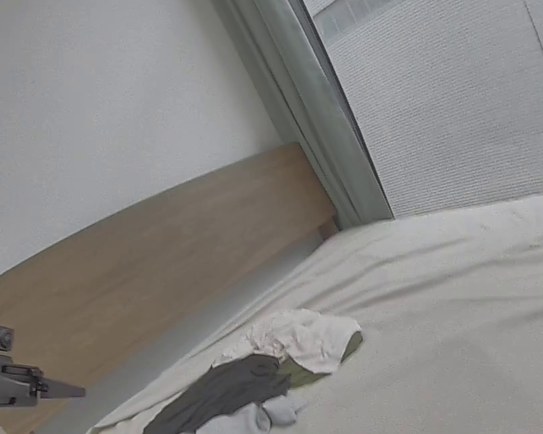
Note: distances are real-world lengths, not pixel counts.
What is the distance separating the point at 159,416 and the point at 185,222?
0.70 m

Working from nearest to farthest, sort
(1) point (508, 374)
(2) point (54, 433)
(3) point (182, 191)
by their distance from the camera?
(1) point (508, 374)
(2) point (54, 433)
(3) point (182, 191)

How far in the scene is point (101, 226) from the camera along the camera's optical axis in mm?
1071

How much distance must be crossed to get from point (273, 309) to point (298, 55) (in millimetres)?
1018

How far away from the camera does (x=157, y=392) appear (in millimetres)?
848

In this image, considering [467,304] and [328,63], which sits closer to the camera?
[467,304]

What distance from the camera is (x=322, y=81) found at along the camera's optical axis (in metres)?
1.44

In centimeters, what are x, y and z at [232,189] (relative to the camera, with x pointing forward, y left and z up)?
(138.6, 14.8, 10.6)

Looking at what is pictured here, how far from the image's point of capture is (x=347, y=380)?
0.54 metres

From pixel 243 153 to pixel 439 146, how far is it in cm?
80.2

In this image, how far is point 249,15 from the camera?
1.50 m

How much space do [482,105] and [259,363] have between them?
1160 mm

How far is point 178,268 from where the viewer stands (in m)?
1.16

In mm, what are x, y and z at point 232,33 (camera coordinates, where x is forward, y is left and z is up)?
(1620, 194, 855)

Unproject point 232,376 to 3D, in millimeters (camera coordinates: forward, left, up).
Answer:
(660, 87, -313)

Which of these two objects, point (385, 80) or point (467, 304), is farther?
point (385, 80)

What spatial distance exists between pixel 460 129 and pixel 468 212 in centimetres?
34.1

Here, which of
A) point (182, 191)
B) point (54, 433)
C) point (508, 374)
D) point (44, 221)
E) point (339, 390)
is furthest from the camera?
point (182, 191)

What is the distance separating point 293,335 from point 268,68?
1.24 metres

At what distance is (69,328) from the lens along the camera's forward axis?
91.7 cm

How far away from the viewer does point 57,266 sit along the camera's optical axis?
96.1 centimetres

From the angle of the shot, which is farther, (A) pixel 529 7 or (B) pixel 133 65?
(B) pixel 133 65

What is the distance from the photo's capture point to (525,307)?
18.50 inches
